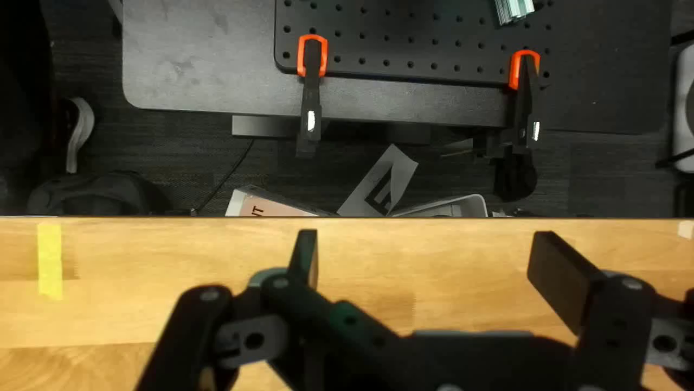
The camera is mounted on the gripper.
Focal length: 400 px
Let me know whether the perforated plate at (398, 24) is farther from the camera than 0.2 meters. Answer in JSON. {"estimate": true}
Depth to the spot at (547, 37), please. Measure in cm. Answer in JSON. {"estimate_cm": 51.7}
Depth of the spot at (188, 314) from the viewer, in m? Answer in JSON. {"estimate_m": 0.099}
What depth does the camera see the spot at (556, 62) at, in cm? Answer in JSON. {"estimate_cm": 52.4}
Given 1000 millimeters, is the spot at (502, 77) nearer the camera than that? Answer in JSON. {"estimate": true}
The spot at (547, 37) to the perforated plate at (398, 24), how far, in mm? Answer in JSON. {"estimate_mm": 200}
